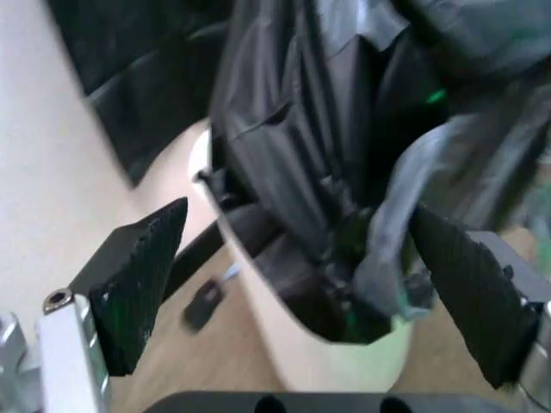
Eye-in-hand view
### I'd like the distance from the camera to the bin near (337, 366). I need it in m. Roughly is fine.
approximately 0.30 metres

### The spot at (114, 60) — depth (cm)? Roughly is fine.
approximately 38 centimetres

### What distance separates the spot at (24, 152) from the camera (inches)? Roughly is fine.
approximately 15 inches

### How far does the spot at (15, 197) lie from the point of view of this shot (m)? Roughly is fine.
approximately 0.38 metres

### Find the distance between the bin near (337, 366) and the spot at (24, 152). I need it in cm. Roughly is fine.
approximately 46 centimetres

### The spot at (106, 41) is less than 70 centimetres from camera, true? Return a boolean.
true

